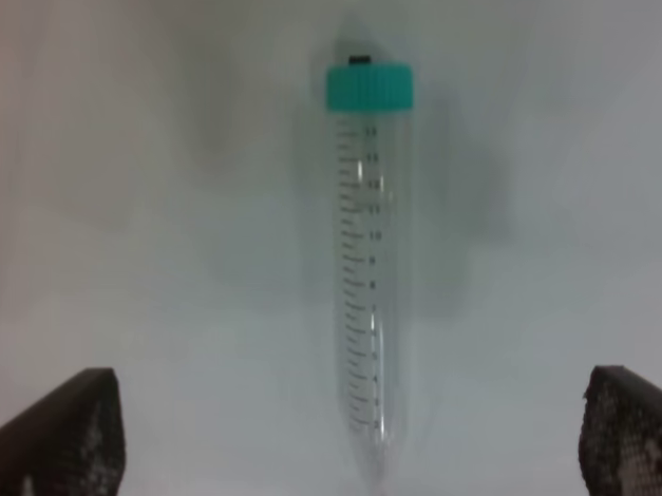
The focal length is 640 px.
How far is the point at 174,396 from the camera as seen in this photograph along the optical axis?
0.171m

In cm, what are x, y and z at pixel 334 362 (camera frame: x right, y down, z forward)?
(0.1, 3.0, 17.1)

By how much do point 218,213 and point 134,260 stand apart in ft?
0.081

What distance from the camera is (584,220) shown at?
0.164 metres

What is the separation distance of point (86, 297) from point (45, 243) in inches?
0.66

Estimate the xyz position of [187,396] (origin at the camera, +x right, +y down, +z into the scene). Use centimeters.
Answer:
(-3.8, 3.9, 17.1)

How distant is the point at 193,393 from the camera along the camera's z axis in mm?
171

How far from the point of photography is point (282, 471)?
174mm

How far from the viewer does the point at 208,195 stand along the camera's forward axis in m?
0.164

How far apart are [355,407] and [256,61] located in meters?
0.093

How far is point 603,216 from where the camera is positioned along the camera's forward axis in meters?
0.164

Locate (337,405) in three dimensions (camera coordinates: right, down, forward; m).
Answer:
(0.002, 0.042, 0.172)

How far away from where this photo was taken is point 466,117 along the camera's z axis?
0.161 m

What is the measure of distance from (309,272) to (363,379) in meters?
0.032

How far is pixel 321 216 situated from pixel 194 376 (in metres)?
0.054

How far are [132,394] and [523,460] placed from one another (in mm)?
106

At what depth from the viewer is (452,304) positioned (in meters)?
0.168

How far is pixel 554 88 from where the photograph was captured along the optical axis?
0.525 ft
